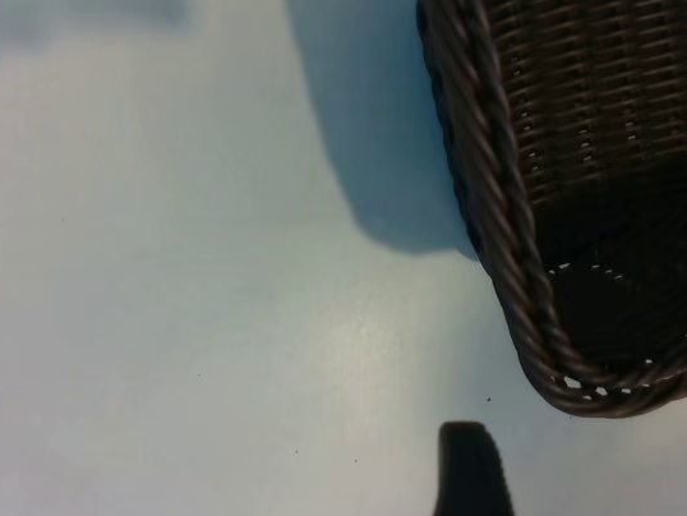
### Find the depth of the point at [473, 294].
314 millimetres.

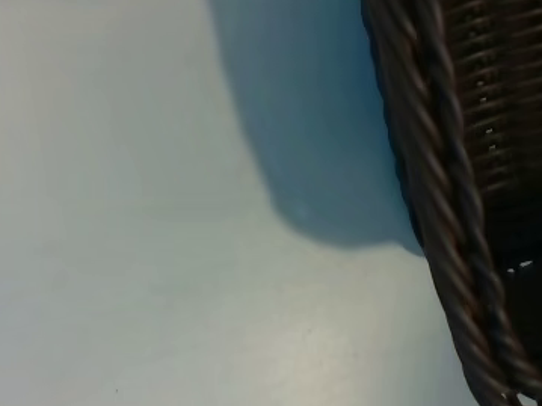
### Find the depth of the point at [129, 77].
264 millimetres.

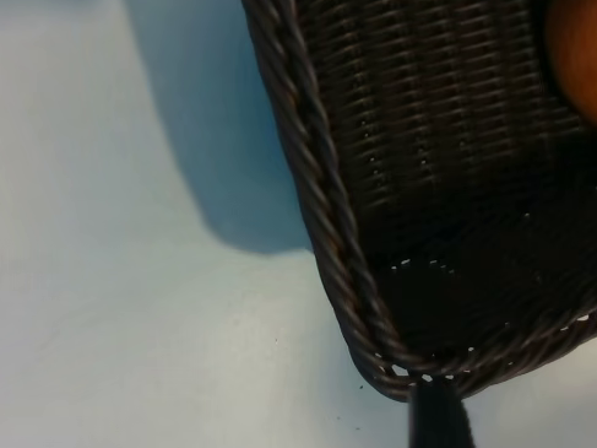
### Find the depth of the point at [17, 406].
276 millimetres.

